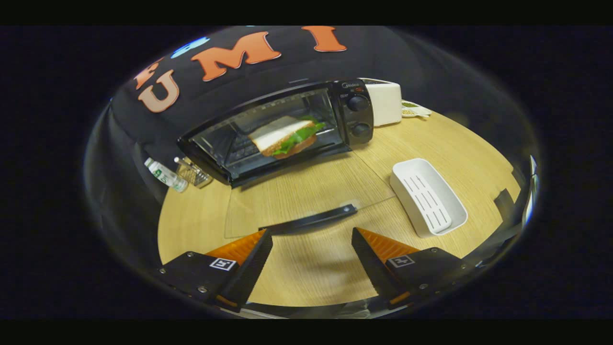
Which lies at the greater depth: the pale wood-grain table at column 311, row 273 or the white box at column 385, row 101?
The white box

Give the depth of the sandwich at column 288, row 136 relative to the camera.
9.7 inches

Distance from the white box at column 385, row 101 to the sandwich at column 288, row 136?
10.6 inches

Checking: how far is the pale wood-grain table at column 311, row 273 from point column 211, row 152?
11.8 inches

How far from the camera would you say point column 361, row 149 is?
12.7 inches

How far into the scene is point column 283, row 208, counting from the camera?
10.6 inches

